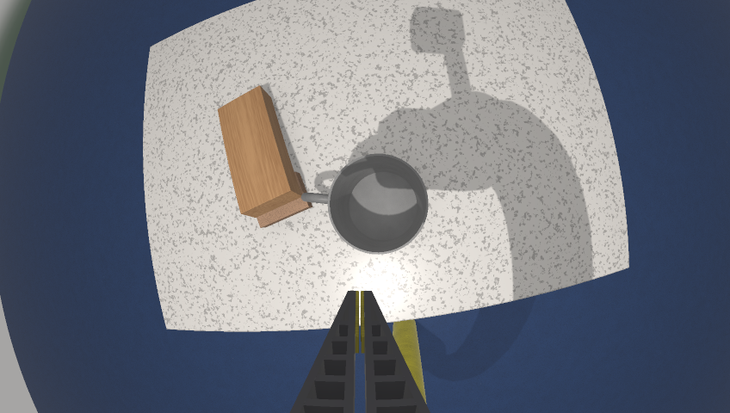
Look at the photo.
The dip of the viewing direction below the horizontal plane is 84 deg.
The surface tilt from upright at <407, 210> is 90 deg.
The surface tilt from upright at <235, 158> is 81 deg.
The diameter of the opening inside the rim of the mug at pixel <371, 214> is 9.3 cm.
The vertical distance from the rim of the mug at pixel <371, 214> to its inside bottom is 10.3 cm.
